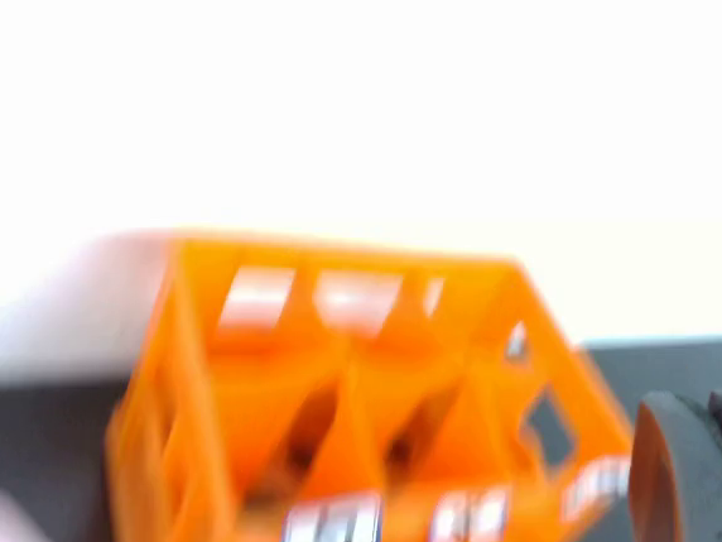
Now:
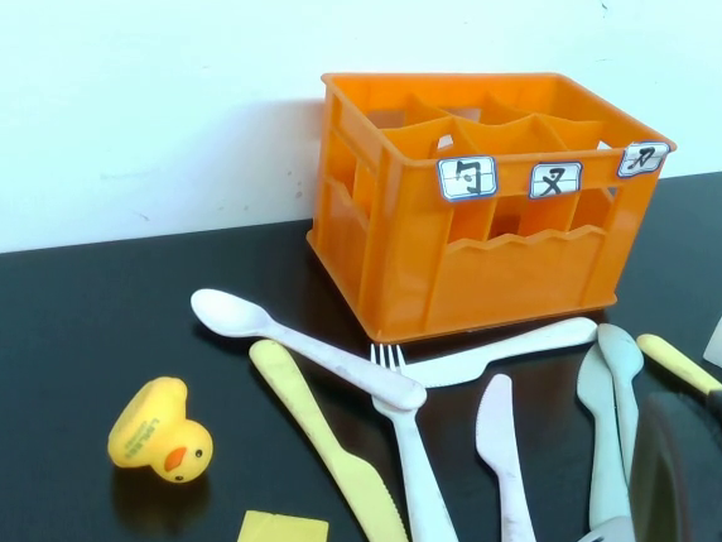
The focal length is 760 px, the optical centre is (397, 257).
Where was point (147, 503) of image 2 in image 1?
out of view
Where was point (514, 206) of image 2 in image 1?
hidden
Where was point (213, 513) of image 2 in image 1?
out of view
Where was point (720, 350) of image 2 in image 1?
out of view
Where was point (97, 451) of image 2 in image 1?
out of view
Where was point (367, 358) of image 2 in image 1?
out of view
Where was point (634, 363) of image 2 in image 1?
out of view
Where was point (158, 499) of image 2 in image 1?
out of view
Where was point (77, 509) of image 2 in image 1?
out of view
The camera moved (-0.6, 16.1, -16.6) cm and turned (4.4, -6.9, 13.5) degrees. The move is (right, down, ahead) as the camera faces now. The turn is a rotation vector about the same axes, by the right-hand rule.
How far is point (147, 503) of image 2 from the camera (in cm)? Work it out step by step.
Same point in image 1: out of view, so can't triangulate
Estimated depth: about 36.8 cm
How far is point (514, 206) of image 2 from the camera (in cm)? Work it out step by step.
Same point in image 1: hidden, so can't triangulate
Estimated depth: about 49.5 cm
